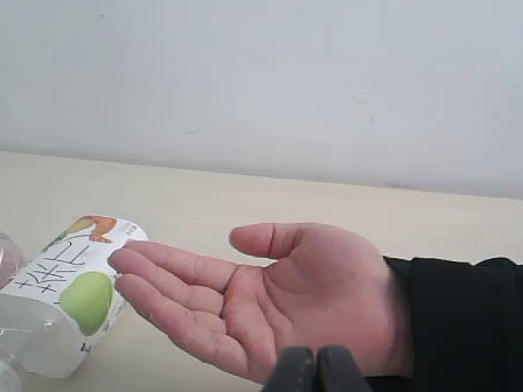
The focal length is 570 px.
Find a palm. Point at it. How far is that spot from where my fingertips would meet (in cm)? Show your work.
Where the fingertips would meet: pixel (319, 389), depth ≈ 12.0 cm
Palm: pixel (328, 292), depth ≈ 27.4 cm
Ahead = object depth - fingertip depth = 27.4 - 12.0 = 15.4 cm
Right of the fingertips ≈ 0.6 cm
Down from the fingertips ≈ -0.3 cm
Straight-line distance = sqrt(ahead^2 + right^2 + down^2) = sqrt(15.4^2 + 0.6^2 + (-0.3)^2) = 15.4 cm
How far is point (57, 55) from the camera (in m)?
0.611
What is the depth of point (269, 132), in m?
0.662
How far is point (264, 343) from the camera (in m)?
0.263
